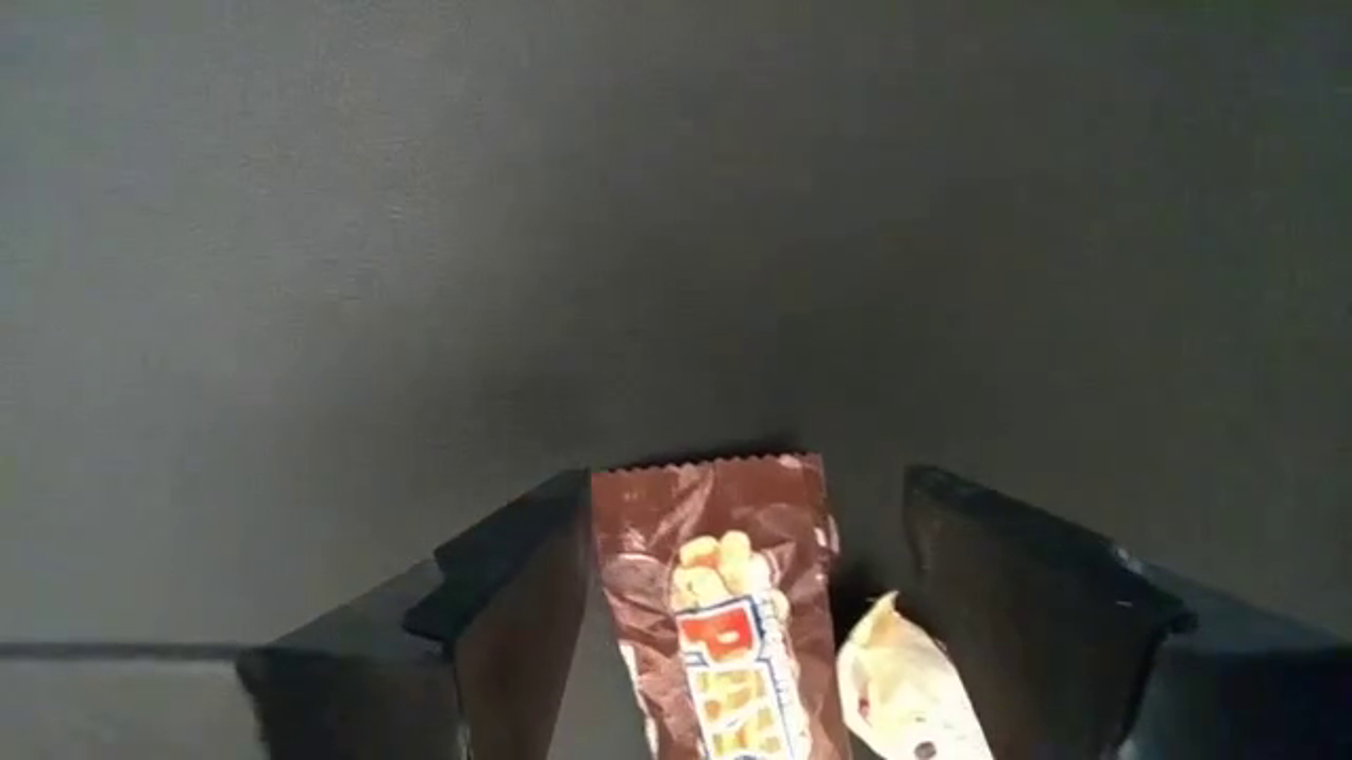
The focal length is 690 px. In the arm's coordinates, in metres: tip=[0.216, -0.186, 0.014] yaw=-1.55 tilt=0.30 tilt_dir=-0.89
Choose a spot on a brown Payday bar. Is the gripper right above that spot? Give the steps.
Brown Payday bar: at (715, 602)
Spot straight below the gripper: (726, 486)
Error right in the image ≈ -0.003 m
Error up in the image ≈ -0.019 m
Image right, in the arm's axes = (cos(yaw), sin(yaw)) = (cos(-1.55), sin(-1.55)) = (0.021, -1.000)
Image up, in the arm's axes = (-sin(yaw), cos(yaw)) = (1.000, 0.021)
Move = error right * image right + error up * image up = -0.003 * (0.021, -1.000) + (-0.019) * (1.000, 0.021) = (-0.019, 0.003) m
Target = tip + move = (0.216, -0.186) + (-0.019, 0.003) = (0.197, -0.183) m
Length of the move = sqrt((-0.019)^2 + 0.003^2) = 0.019 m
Lined up (within 0.02 m)? 0.019 < 0.02, so yes
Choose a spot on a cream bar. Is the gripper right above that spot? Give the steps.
Cream bar: at (905, 687)
Spot straight below the gripper: (726, 486)
Error right in the image ≈ 0.033 m
Error up in the image ≈ -0.039 m
Image right, in the arm's axes = (cos(yaw), sin(yaw)) = (cos(-1.55), sin(-1.55)) = (0.021, -1.000)
Image up, in the arm's axes = (-sin(yaw), cos(yaw)) = (1.000, 0.021)
Move = error right * image right + error up * image up = 0.033 * (0.021, -1.000) + (-0.039) * (1.000, 0.021) = (-0.038, -0.034) m
Target = tip + move = (0.216, -0.186) + (-0.038, -0.034) = (0.178, -0.220) m
Length of the move = sqrt((-0.038)^2 + (-0.034)^2) = 0.051 m
Lined up (within 0.02 m)? 0.051 >= 0.02, so no
